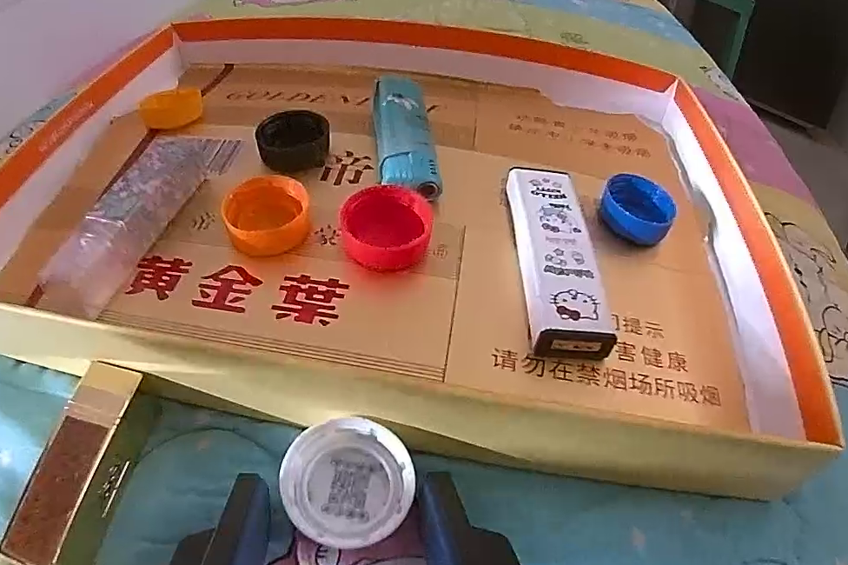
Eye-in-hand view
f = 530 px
Scrolling through this picture from its upper end, which of the red cap near <385, 222> or the white cap near <346, 474> do you come across first?
the red cap
With two side-by-side cameras at this spot, which would have the smaller pixel offset between views: the white cap near <346, 474> or the red cap near <385, 222>?
the red cap
Suppose the red cap near <385, 222> were placed in the white cap near <346, 474>'s spot. Would it appear larger in the camera image than it does now?
yes
In image coordinates where y increases downward, which object has the bigger y value: the red cap near <385, 222> or the white cap near <346, 474>?
the white cap
